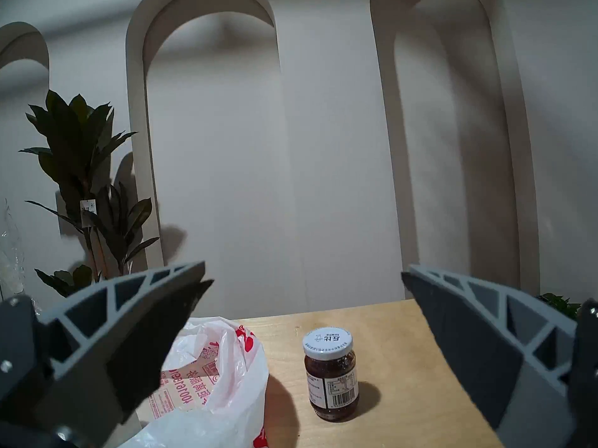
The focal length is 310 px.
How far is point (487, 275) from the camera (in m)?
1.71
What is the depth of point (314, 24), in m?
1.52
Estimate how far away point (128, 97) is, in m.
1.51
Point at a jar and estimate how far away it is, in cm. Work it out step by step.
Pixel: (330, 362)
Edges: (326, 327), (336, 421)
Size in the image = √((336 − 326)² + (421 − 327)²) = 95 px
Actual size ≈ 10.4 cm
Distance = focal length × actual size ÷ size in the image = 310 × 10.4 ÷ 95 = 33.9 cm
